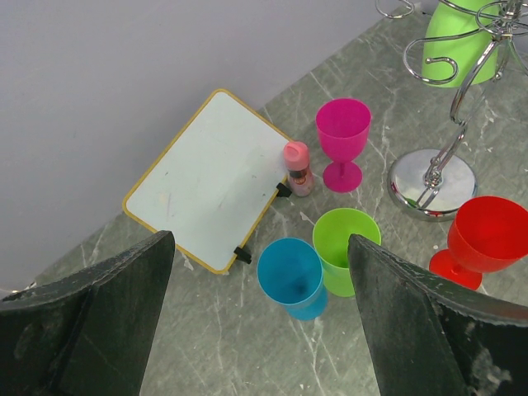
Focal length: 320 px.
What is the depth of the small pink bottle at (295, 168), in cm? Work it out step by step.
Actual size ~ 3.6 cm
Opposite edges: (288, 170), (309, 167)
Size in the image = sqrt((309 - 288)**2 + (170 - 167)**2) = 21 px
Distance = focal length * actual size / size in the image = 320 * 3.6 / 21 = 54.9 cm
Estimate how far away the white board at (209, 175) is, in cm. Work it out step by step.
Actual size ~ 20.8 cm
Opposite edges: (168, 147), (264, 212)
Size in the image = sqrt((264 - 168)**2 + (212 - 147)**2) = 116 px
Distance = focal length * actual size / size in the image = 320 * 20.8 / 116 = 57.4 cm
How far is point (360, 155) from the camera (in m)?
0.648
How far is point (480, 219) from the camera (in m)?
0.419
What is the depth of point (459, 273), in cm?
49.7
